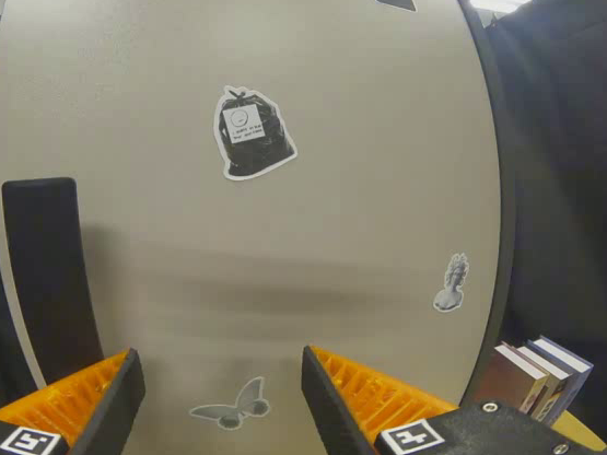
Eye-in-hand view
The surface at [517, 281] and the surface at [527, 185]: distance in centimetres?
35.7
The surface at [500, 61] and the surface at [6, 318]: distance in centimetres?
189.2
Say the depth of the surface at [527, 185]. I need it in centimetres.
102.6
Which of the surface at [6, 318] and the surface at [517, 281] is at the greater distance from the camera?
surface at [517, 281]
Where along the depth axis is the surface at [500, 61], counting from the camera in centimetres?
107.0
